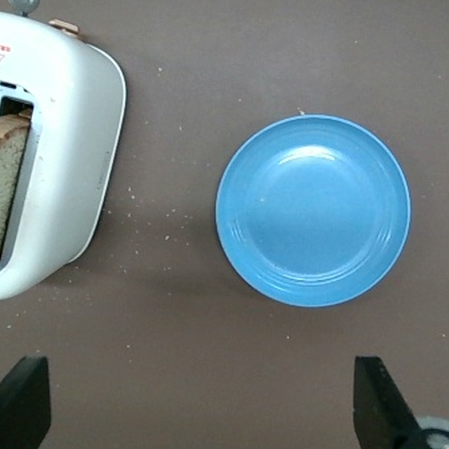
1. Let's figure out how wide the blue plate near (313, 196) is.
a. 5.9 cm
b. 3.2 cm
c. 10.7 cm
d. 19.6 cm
d.
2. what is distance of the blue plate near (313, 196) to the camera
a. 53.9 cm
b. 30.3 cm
a.
